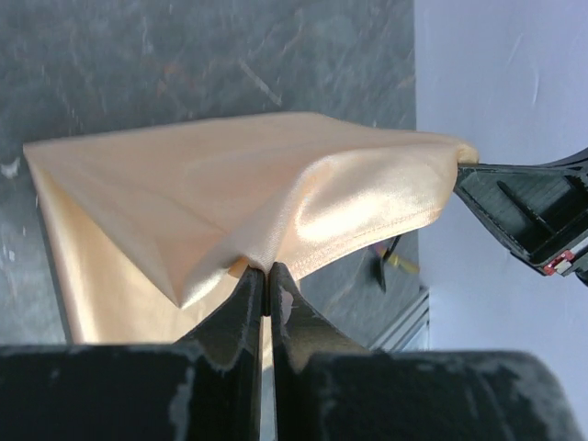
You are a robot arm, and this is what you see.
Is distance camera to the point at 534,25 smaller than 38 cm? No.
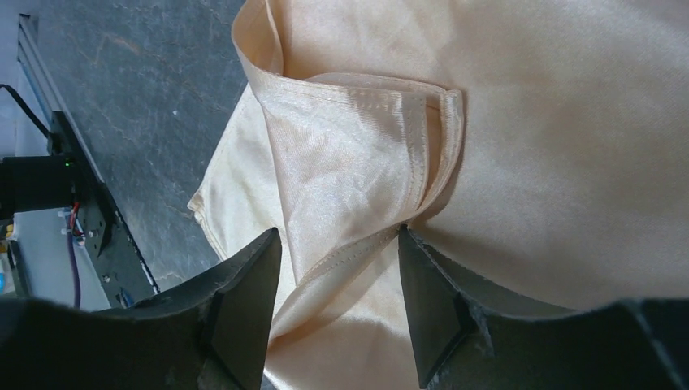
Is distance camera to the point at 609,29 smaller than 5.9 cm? No.
